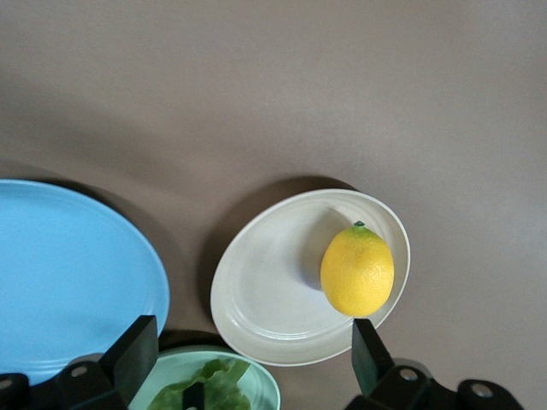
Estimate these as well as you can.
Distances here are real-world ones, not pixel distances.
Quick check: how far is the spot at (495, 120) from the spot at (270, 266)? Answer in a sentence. Between the spot at (495, 120) and the spot at (270, 266), the distance is 0.258 m.
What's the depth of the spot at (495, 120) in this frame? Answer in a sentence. The estimated depth of the spot at (495, 120) from the camera is 0.317 m.
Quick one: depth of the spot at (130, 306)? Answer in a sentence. In this image, the depth of the spot at (130, 306) is roughly 0.281 m.
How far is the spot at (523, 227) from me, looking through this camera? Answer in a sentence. The distance from the camera to the spot at (523, 227) is 0.385 m.
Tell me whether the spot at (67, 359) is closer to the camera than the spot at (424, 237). yes
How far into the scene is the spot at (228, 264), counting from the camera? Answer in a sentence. Looking through the camera, the spot at (228, 264) is about 0.284 m away.
